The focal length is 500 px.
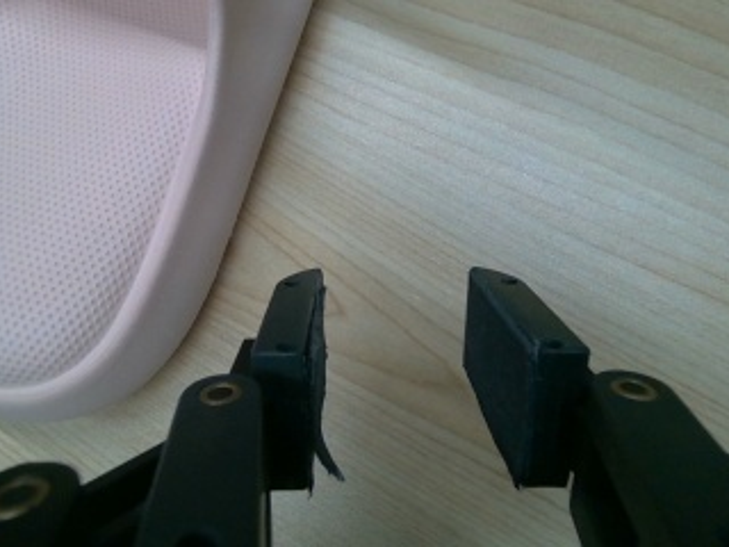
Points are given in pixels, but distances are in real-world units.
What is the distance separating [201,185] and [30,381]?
64 mm

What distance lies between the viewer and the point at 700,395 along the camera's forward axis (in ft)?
0.44

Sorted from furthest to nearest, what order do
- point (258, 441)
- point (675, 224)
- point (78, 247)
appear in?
point (675, 224), point (78, 247), point (258, 441)

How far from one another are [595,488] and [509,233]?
8.9cm

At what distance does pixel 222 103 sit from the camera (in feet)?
0.42

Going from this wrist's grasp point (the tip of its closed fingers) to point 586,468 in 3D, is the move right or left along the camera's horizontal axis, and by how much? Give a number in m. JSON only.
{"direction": "right", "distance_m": 0.025}

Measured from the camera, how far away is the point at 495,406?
87 mm

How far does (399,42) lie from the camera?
0.518 feet

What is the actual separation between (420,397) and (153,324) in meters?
0.07

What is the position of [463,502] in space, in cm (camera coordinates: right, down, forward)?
(2.7, 6.2, 13.4)

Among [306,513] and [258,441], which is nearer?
[258,441]

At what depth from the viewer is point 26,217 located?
0.12m

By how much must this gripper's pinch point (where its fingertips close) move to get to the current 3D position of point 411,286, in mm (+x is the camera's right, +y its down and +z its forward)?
(7, -5, 32)

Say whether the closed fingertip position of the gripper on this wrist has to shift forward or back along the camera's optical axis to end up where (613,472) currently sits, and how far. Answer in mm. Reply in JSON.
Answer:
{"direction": "back", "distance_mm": 52}

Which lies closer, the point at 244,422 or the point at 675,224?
the point at 244,422

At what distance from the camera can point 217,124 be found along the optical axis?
12.8cm

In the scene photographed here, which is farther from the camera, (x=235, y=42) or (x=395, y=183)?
(x=395, y=183)

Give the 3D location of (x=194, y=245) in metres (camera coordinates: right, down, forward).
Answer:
(-0.045, -0.008, 0.130)

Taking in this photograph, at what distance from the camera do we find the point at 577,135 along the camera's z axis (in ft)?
0.49

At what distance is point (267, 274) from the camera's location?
0.487ft

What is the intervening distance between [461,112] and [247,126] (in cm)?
6.5

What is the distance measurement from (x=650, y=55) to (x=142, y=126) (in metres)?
0.15

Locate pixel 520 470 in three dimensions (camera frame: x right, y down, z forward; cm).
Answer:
(2.4, 3.1, 7.7)

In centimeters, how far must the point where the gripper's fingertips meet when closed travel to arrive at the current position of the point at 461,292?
3.7

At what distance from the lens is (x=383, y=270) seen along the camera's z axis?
14.6 cm

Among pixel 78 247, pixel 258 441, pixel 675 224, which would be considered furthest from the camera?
pixel 675 224

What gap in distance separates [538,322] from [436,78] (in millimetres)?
103
